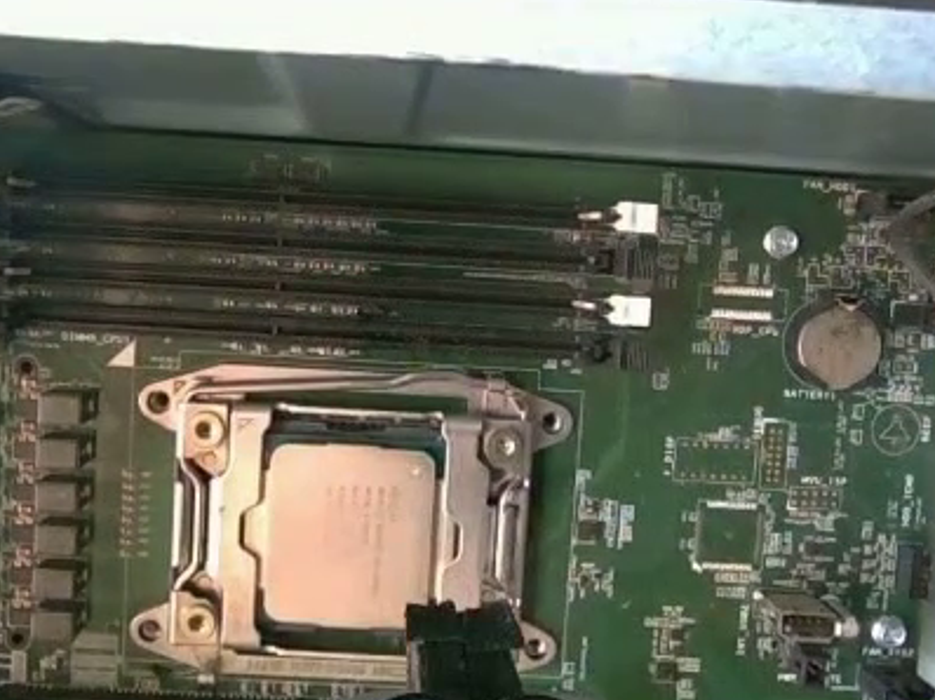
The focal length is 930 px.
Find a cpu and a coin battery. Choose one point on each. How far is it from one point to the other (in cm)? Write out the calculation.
Cpu: at (351, 527), depth ~ 22.0 cm
Coin battery: at (832, 339), depth ~ 22.3 cm
Difference across the image ~ 12.4 cm
Depth difference = 22.3 - 22.0 = 0.3 cm
Straight-line distance = sqrt(difference across the image**2 + depth difference**2) = sqrt(12.4**2 + 0.3**2) = 12.4 cm
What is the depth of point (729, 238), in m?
0.23
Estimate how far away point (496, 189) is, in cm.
22.3
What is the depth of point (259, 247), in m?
0.22
